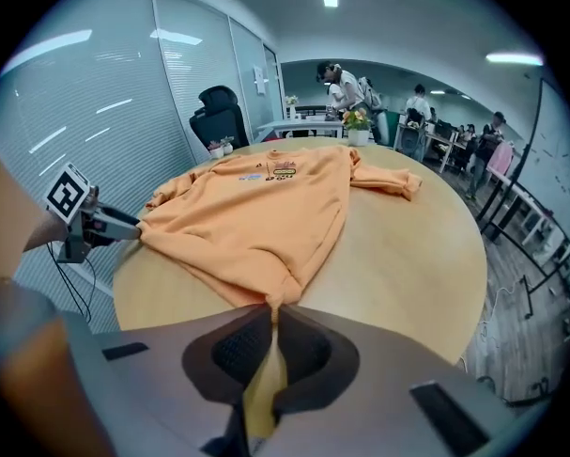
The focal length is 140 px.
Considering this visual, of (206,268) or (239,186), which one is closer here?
(206,268)

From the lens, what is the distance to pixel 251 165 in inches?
14.39

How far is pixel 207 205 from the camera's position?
216 mm

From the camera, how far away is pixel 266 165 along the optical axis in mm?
353

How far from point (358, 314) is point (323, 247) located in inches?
2.97

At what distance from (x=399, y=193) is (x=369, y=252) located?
170mm

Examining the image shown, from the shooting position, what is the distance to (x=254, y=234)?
0.168m

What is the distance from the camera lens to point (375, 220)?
198mm

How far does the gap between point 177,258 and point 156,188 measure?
95.0 cm

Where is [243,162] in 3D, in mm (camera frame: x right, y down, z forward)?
(-122, -200, 393)

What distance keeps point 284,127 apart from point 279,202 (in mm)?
1610

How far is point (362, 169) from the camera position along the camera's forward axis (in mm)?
286

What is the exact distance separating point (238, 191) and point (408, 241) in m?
0.287

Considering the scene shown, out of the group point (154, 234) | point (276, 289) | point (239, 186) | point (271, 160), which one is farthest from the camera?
point (271, 160)

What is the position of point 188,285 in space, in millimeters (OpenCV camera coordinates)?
(-117, 68, 142)

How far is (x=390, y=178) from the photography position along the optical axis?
0.238m

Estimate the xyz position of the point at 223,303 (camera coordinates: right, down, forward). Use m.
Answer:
(-0.062, 0.076, 0.126)

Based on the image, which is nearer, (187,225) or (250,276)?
(250,276)

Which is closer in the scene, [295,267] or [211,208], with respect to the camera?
[295,267]

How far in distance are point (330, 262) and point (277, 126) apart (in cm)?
172.5

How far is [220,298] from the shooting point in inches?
5.04

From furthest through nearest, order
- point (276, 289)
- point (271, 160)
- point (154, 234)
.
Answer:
1. point (271, 160)
2. point (154, 234)
3. point (276, 289)

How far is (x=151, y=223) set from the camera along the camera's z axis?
0.197 metres
